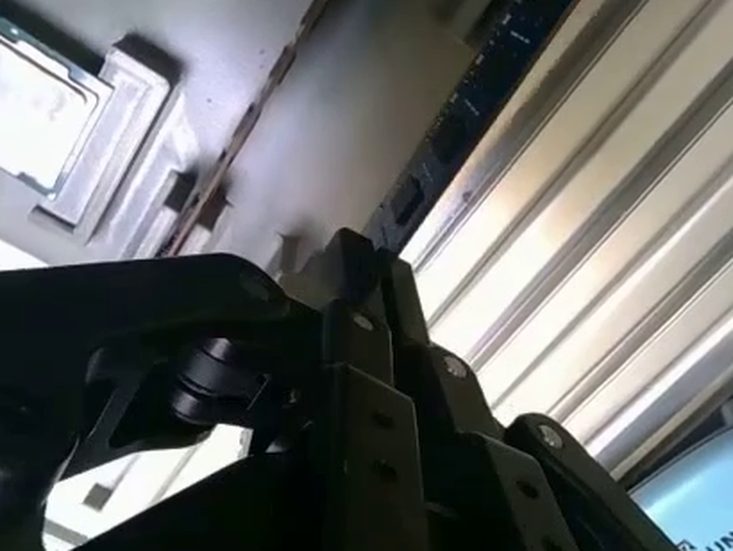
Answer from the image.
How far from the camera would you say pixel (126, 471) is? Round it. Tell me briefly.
Pixel (126, 471) is at a depth of 10 in.

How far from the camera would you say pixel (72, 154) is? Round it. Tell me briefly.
Pixel (72, 154) is at a depth of 8 in.

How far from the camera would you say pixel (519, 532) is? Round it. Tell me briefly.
Pixel (519, 532) is at a depth of 3 in.

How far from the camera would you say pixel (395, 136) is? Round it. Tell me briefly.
Pixel (395, 136) is at a depth of 8 in.

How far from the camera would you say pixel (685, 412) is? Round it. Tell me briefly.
Pixel (685, 412) is at a depth of 10 in.

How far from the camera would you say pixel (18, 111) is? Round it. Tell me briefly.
Pixel (18, 111) is at a depth of 7 in.

